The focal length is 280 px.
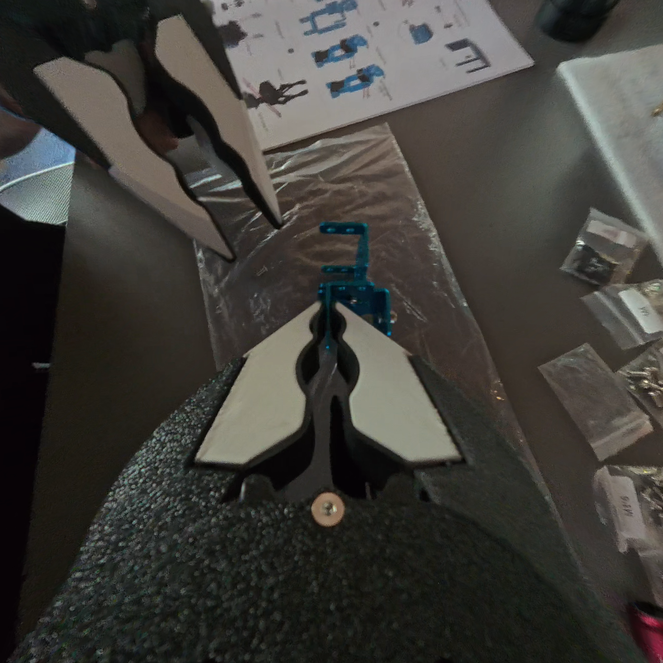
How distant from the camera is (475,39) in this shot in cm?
25.5

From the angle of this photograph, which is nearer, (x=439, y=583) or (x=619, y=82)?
(x=439, y=583)

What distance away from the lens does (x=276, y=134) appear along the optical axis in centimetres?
23.6

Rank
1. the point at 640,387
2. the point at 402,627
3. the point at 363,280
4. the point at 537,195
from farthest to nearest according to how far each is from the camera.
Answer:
the point at 537,195 → the point at 640,387 → the point at 363,280 → the point at 402,627

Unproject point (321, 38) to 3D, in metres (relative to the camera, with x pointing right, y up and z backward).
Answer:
(-0.009, 0.274, -0.260)

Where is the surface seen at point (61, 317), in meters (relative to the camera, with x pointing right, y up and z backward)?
(-0.193, 0.010, -0.199)

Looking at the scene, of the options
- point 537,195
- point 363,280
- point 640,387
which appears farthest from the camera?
point 537,195

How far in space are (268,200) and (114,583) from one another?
0.163 metres

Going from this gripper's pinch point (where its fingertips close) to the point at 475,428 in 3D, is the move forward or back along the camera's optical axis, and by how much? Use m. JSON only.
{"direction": "back", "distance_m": 0.082}

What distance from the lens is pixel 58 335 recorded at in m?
0.196

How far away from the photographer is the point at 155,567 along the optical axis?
4.4 centimetres

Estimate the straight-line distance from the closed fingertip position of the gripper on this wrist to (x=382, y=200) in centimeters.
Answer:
11.4

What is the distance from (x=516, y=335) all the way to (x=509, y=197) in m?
0.109

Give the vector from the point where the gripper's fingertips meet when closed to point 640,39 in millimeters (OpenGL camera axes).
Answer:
(276, 245, -96)

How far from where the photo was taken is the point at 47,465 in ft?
0.570

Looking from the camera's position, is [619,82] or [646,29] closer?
[619,82]

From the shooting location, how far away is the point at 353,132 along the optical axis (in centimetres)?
23.4

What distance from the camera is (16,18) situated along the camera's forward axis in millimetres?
108

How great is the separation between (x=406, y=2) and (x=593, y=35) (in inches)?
6.69

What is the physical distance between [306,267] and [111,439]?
0.169 meters

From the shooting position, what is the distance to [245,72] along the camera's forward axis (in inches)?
10.00

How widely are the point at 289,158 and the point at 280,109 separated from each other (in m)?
0.055

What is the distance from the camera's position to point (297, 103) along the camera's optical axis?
0.243 metres

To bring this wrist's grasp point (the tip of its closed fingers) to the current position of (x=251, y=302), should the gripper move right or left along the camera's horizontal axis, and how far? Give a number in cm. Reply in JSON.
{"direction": "left", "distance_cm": 5.6}

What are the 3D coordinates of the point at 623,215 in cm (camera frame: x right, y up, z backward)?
(21.5, 8.5, -20.5)

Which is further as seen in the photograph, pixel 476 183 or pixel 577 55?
pixel 577 55

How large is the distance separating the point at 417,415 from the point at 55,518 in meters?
0.226
